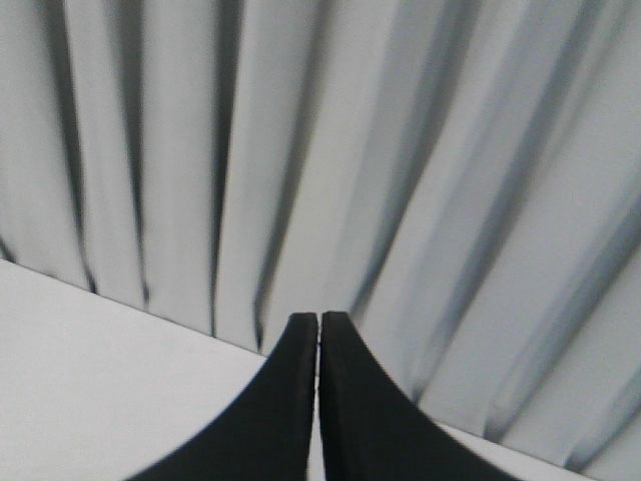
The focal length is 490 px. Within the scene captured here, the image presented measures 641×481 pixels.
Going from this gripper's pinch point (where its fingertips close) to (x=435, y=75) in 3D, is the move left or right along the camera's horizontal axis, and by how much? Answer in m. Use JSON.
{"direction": "right", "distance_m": 0.103}

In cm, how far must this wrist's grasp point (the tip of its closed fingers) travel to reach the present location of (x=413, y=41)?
38.4

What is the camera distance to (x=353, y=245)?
57.2cm

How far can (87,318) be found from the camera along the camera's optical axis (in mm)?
736

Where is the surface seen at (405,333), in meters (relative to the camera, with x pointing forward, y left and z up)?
(0.629, -0.104, -0.132)

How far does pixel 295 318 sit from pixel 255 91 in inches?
16.61

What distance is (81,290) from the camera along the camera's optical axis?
77.9 centimetres

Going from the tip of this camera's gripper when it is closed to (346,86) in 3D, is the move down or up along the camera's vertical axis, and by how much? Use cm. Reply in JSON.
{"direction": "up", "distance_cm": 16.8}

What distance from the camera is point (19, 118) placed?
2.053 ft

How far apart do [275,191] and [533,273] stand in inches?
11.65

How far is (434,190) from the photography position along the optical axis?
1.656ft

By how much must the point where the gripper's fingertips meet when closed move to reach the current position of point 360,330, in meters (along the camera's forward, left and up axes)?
(0.521, -0.046, -0.098)

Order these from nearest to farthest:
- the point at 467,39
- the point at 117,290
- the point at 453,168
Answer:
the point at 467,39 → the point at 453,168 → the point at 117,290

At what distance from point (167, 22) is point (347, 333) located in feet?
1.548

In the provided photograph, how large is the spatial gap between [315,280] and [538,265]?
0.846 feet

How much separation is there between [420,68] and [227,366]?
19.04 inches

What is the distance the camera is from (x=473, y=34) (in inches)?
16.89

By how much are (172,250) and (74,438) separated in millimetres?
253

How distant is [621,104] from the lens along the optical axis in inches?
16.19

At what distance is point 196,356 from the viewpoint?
71.1cm

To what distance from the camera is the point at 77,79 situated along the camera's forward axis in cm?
56.2

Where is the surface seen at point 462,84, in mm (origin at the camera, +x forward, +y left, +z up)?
(449, -126, 132)

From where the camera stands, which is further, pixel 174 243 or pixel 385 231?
pixel 174 243

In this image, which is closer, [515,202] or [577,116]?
[577,116]

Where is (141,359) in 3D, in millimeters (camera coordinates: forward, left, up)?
(691, 255, -181)

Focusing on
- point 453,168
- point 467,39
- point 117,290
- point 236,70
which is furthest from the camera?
point 117,290

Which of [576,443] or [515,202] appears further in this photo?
[576,443]
